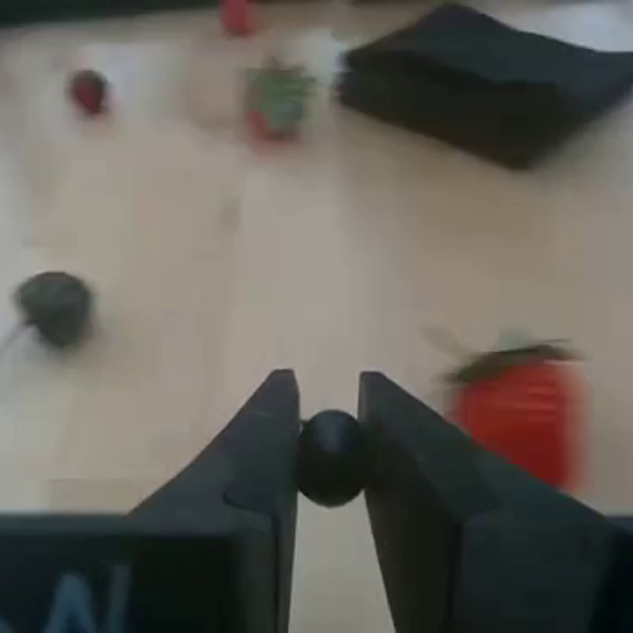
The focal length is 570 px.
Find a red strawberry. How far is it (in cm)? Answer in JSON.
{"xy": [519, 408], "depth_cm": 13.3}
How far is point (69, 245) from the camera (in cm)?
23.6
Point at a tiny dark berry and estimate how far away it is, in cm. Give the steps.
Pixel: (329, 452)
Edge pixels: (328, 507), (336, 410)
Apparent span = √((336 - 328)² + (507 - 410)²) = 97 px
Physical span ≈ 1.5 cm
Distance from the camera = focal length × physical span / apparent span = 570 × 1.5 / 97 = 8.8 cm
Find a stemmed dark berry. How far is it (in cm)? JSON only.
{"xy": [55, 303], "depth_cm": 18.6}
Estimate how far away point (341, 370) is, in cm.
17.6
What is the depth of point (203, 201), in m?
0.250
